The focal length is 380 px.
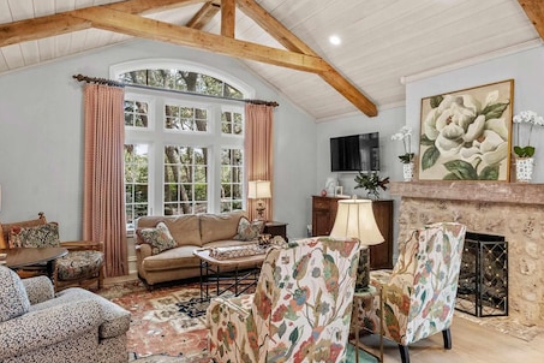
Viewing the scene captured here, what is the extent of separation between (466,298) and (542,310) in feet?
2.54

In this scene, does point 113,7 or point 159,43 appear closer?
point 113,7

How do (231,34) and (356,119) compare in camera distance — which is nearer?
(231,34)

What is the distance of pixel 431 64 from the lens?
15.1ft

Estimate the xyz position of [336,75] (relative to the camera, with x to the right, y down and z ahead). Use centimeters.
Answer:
(98, -160, 564)

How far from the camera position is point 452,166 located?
14.3ft

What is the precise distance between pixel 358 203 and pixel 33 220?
4.16 meters

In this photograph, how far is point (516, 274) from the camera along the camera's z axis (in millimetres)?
3819

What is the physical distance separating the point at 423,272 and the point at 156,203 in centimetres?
428

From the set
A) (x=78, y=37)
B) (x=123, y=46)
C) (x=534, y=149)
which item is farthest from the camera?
(x=123, y=46)

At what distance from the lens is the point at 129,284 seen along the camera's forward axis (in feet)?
16.3

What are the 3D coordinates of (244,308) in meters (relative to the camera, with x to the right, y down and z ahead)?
(-0.18, 0.81, 2.42)

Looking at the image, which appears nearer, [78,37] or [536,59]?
[536,59]

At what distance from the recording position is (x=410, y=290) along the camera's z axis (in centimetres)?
272

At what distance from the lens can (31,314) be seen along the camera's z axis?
2231mm

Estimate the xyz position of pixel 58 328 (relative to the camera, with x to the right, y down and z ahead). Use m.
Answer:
(-1.26, 0.86, 2.24)

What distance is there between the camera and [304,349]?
2173 millimetres

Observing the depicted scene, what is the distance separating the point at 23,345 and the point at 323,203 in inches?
196

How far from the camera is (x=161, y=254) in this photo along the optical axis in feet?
15.9

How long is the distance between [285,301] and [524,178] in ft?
9.78

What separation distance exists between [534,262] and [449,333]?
1.33m

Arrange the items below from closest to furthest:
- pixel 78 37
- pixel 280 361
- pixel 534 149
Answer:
pixel 280 361 < pixel 534 149 < pixel 78 37

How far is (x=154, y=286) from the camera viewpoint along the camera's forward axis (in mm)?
4788
